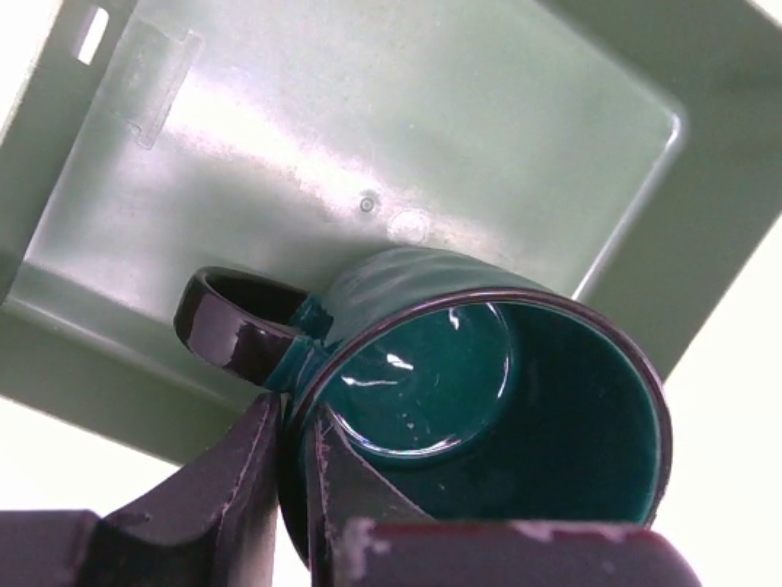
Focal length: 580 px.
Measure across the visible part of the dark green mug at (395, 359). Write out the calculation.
True size: about 12.9 cm
Edge pixels: (198, 271), (666, 481)
Size in the image = sqrt((666 - 198)^2 + (481 - 271)^2) = 513 px
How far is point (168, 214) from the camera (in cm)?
19.3
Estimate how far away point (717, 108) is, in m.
0.194
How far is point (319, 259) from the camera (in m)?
0.205
